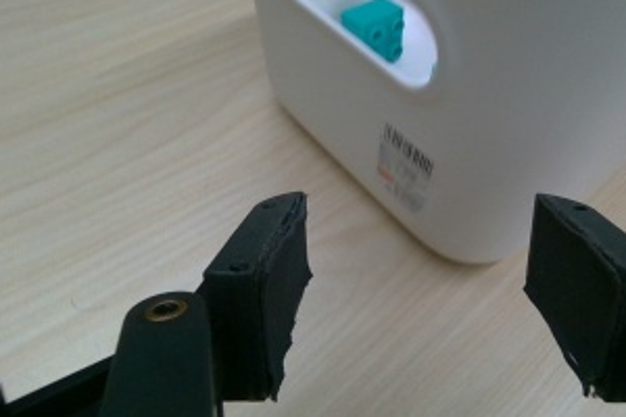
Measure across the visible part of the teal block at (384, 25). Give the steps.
Real size ~ 3.2 cm
Edges: (358, 5), (402, 40)
Apparent size = sqrt((402 - 358)**2 + (40 - 5)**2) = 56 px
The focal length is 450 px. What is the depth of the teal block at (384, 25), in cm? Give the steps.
Depth = focal length * real size / apparent size = 450 * 3.2 / 56 = 25.7 cm
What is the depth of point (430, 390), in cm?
17.4
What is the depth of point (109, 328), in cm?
17.7
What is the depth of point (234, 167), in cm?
22.8
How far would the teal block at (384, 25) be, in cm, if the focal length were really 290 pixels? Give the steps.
Depth = focal length * real size / apparent size = 290 * 3.2 / 56 = 16.6 cm
